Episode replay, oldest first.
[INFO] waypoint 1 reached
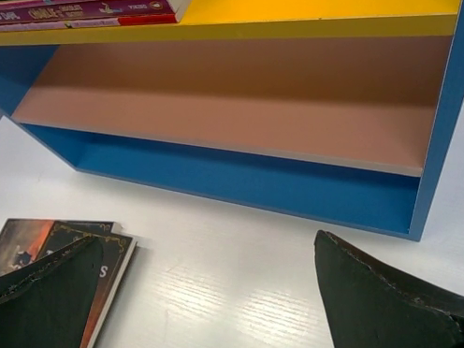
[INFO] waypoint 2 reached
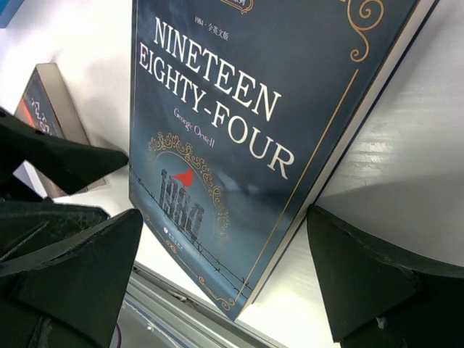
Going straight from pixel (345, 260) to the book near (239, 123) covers 2.8 in.
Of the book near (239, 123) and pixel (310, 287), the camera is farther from pixel (310, 287).
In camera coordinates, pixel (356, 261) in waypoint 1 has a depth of 4.2 in.
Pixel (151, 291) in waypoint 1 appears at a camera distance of 17.5 in.
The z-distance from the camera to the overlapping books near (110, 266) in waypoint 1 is 17.5 in.
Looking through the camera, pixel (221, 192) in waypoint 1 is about 18.7 in away.
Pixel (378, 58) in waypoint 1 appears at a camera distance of 13.0 in.
